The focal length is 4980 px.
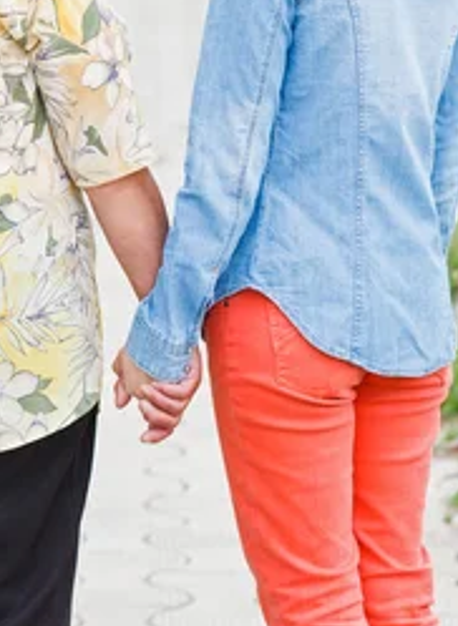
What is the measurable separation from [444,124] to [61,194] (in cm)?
65

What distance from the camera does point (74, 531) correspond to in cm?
721

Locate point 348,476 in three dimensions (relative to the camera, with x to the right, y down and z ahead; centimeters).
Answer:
(17, 23, 696)

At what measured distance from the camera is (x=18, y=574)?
7104 millimetres

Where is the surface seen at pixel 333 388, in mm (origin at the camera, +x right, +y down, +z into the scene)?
(144, 104, 6856)

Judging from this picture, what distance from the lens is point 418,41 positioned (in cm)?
692

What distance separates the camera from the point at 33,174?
682 cm

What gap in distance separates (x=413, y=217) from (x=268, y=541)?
0.50 m

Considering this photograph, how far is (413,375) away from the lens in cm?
700

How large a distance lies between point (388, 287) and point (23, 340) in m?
0.51

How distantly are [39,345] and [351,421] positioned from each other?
0.45 m

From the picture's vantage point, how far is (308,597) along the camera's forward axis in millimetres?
6968

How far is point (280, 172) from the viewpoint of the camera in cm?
685

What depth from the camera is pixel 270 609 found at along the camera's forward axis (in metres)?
7.09

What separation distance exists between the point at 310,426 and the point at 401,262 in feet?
0.90

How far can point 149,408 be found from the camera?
7.06m

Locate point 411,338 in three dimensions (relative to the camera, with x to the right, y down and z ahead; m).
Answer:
(0.25, 0.03, 6.94)

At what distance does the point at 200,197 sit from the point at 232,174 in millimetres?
54
